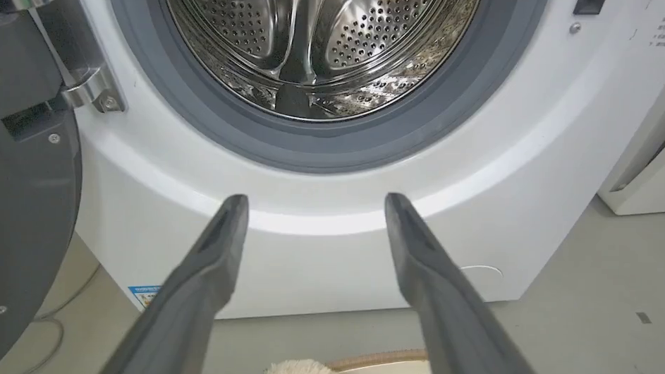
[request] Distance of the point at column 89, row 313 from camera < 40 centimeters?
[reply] Nope.
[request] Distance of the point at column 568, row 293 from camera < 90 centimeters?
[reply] Yep.
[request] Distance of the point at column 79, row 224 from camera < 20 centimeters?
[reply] Nope.
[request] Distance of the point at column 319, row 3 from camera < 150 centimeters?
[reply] Yep.
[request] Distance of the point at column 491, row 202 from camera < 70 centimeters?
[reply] Yep.
